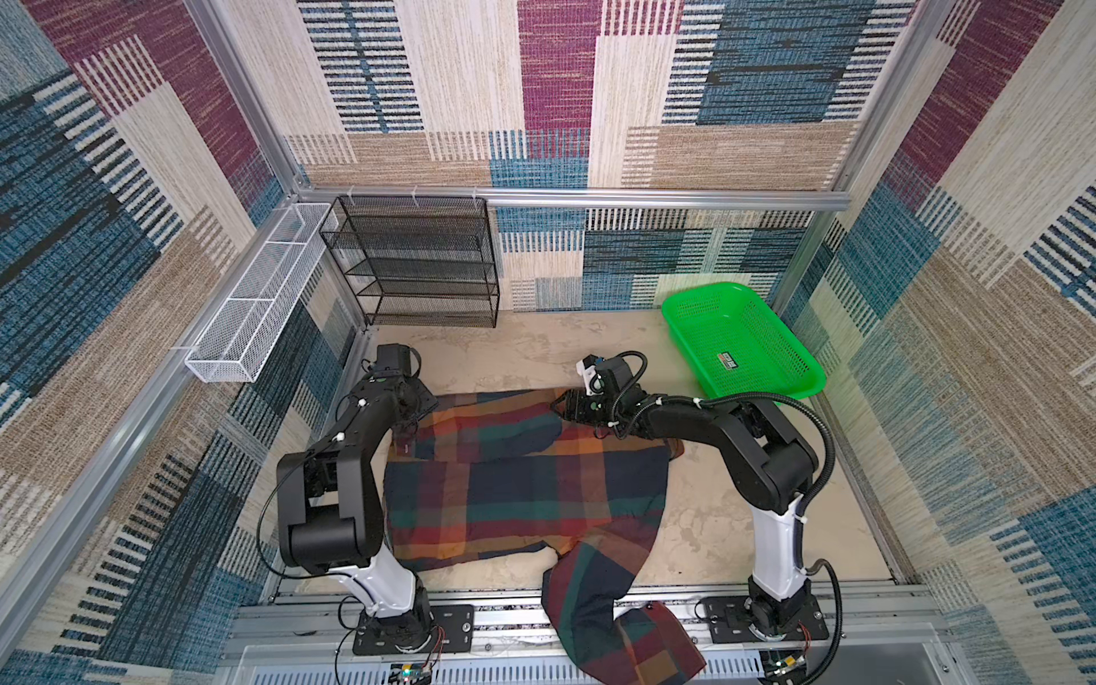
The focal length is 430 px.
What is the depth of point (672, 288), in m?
1.232
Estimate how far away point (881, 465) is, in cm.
89.5
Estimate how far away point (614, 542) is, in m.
0.821
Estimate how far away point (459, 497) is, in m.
0.896
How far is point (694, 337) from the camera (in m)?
1.180
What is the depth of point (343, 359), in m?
1.179
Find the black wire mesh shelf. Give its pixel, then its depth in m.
(406, 260), 1.128 m
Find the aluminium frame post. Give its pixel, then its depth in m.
(838, 192), 0.963 m
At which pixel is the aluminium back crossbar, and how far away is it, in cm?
(838, 198), 96.3 cm
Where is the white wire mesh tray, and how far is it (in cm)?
(244, 333), 73.1 cm
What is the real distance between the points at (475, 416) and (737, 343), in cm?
71.7
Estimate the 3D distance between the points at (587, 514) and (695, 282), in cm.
70.9
